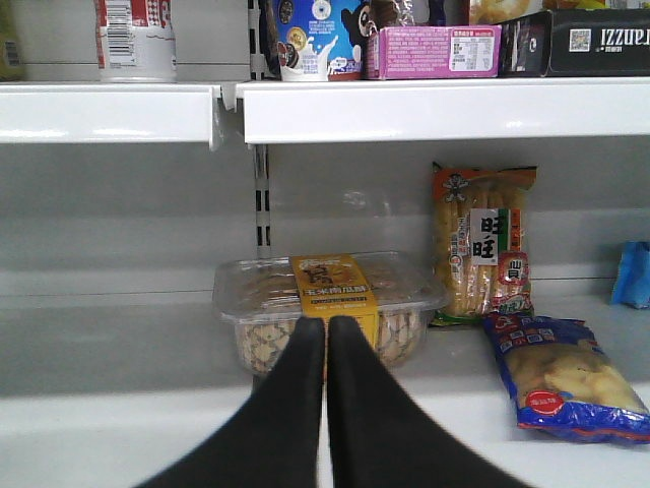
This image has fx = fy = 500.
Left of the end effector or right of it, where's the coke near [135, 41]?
Left.
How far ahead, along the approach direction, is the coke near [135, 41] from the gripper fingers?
~0.26 m.
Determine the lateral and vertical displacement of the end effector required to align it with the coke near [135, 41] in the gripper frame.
Left: 0.13 m; up: 0.07 m.
